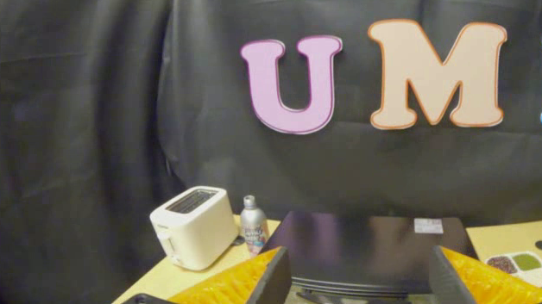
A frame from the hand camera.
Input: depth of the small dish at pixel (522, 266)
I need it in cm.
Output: 39.7 centimeters
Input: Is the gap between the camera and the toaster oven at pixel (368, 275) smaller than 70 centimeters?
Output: Yep
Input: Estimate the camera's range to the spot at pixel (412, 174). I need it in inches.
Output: 27.1 inches
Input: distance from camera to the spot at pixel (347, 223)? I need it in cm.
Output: 46.6 centimeters
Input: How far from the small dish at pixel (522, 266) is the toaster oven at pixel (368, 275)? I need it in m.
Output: 0.440 meters
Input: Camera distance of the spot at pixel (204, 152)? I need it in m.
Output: 0.967 meters
